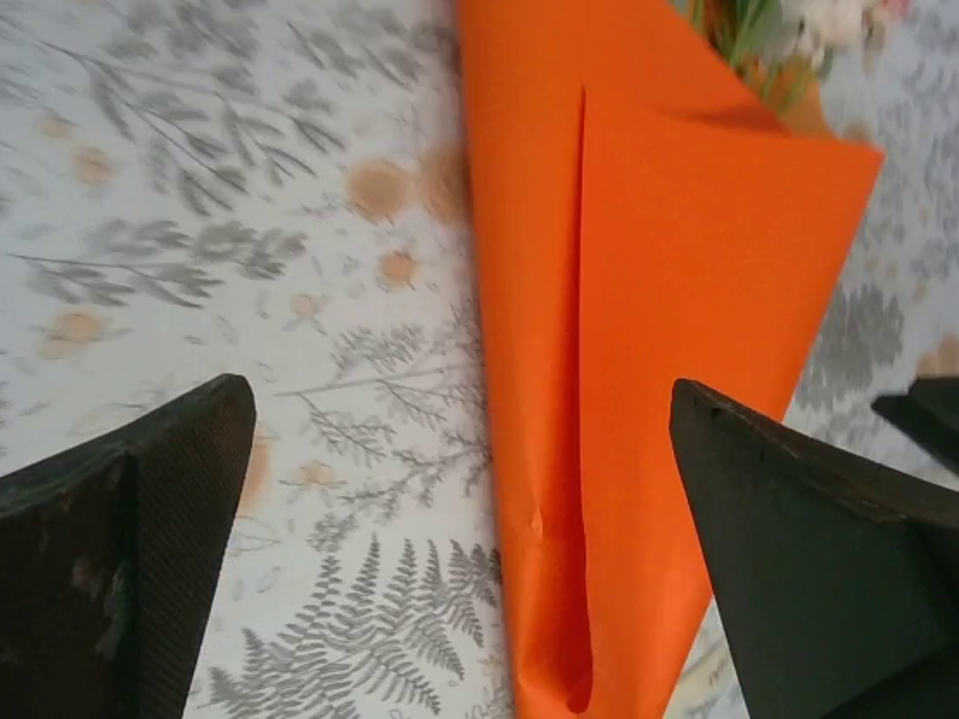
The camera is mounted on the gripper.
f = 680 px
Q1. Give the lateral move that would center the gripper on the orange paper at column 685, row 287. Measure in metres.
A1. 0.119 m right

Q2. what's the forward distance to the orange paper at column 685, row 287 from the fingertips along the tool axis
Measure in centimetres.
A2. 15.7 cm

